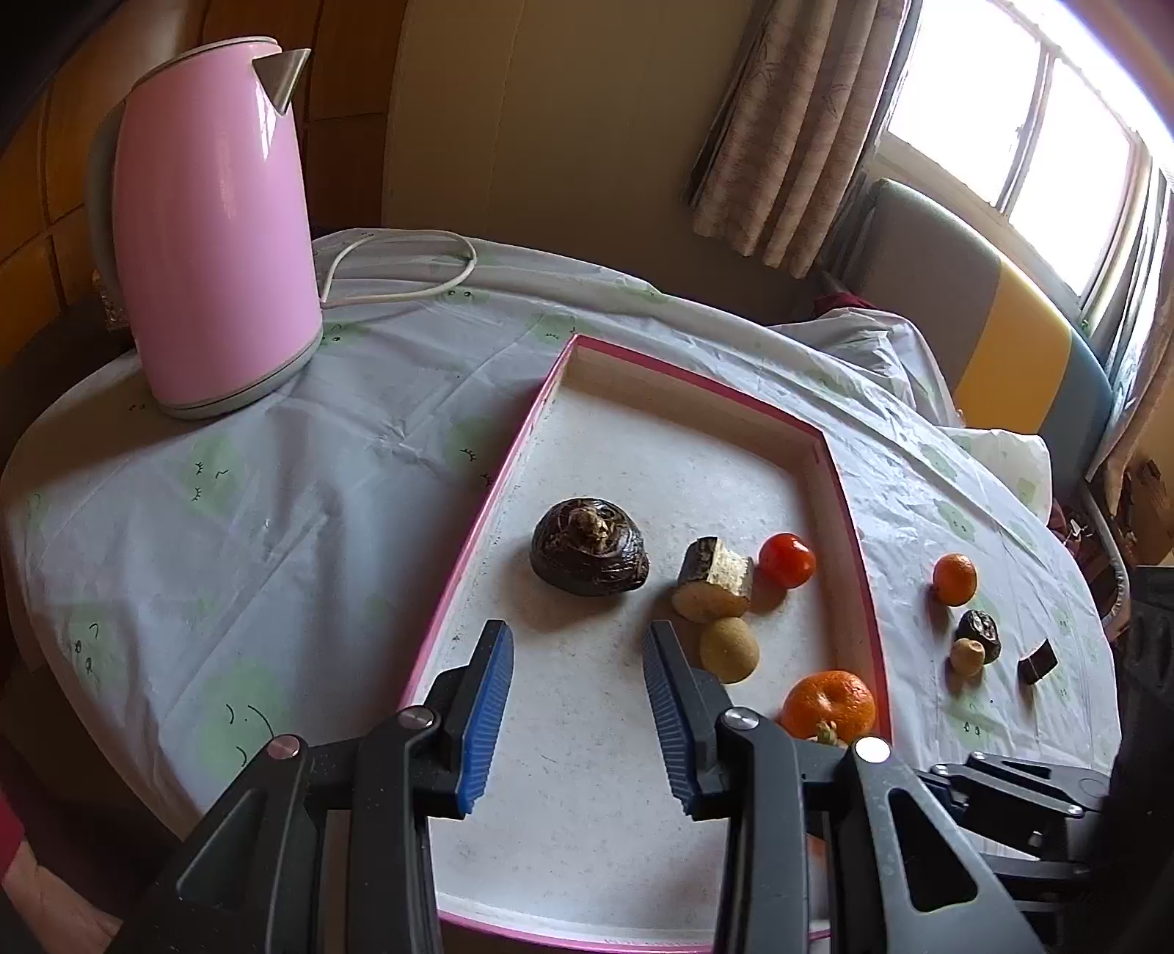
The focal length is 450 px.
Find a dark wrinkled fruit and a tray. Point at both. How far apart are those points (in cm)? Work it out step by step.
Dark wrinkled fruit: at (585, 548), depth ≈ 17.2 cm
Tray: at (577, 849), depth ≈ 12.1 cm
Offset across the image ≈ 9.9 cm
Depth offset = 17.2 − 12.1 = 5.1 cm
Total distance = √(offset across the image² + depth offset²) = √(9.9² + 5.1²) = 11.1 cm
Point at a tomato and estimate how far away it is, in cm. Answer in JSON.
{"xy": [784, 558], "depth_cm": 20.2}
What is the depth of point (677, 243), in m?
1.068
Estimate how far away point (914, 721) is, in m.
0.179
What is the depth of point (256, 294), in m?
0.191
